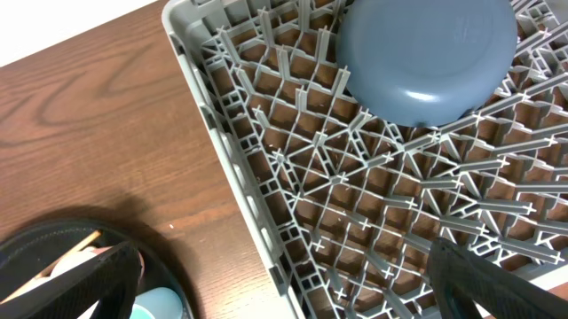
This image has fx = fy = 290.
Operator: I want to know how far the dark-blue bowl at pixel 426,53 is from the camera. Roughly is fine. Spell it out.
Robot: Three hundred seven millimetres
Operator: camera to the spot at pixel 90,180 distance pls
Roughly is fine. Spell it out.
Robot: Four hundred twenty-four millimetres
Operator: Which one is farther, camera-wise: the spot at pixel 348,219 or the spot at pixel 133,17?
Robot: The spot at pixel 133,17
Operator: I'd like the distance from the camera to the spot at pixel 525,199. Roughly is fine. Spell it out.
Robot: Three hundred sixty-nine millimetres
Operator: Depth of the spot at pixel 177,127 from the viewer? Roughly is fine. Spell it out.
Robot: Four hundred twenty-four millimetres
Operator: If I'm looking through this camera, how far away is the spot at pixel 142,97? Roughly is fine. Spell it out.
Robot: Four hundred thirty-two millimetres
